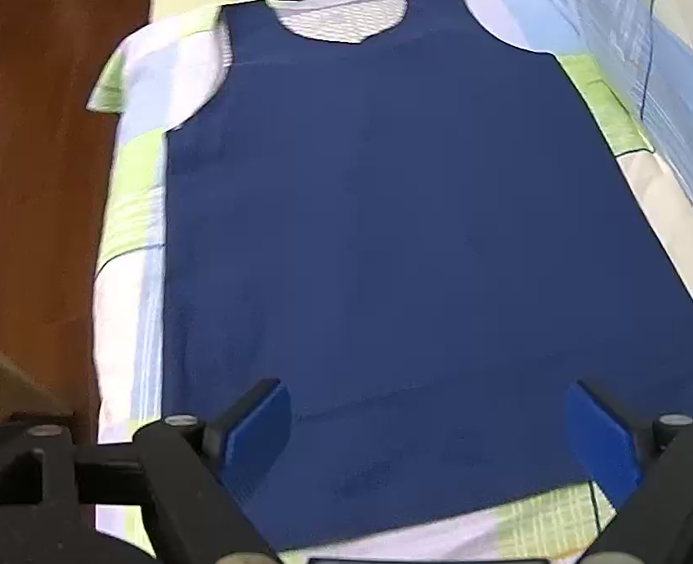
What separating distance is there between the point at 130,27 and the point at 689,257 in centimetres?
179.0

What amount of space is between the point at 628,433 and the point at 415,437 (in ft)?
1.207

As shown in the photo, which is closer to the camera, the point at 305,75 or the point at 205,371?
the point at 205,371

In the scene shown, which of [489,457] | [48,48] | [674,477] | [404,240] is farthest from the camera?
[48,48]

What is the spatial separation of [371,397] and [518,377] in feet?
0.366

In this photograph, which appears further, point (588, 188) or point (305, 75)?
point (305, 75)

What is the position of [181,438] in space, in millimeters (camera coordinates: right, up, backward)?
(-26, -24, -92)

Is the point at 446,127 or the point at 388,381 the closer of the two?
the point at 388,381

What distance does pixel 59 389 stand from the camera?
3.638 ft

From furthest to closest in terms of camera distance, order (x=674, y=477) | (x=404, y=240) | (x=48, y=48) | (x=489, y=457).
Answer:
(x=48, y=48), (x=404, y=240), (x=489, y=457), (x=674, y=477)

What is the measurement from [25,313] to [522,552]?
117.1cm

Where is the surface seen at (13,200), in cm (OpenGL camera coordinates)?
(-85.8, 19.2, -143.3)

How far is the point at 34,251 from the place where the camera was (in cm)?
131.6

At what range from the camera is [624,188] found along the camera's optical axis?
525 millimetres

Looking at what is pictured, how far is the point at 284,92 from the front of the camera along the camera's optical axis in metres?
0.659

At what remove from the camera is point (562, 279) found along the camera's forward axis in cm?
48.9

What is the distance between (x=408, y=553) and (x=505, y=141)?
384 mm

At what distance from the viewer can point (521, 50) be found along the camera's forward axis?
65.4 centimetres

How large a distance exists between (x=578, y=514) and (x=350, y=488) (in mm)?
164

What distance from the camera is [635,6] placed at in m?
0.456

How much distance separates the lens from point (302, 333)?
1.656 ft

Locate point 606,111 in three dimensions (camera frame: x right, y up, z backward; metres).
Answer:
(0.263, 0.174, -0.584)

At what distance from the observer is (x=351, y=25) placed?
72.4 centimetres
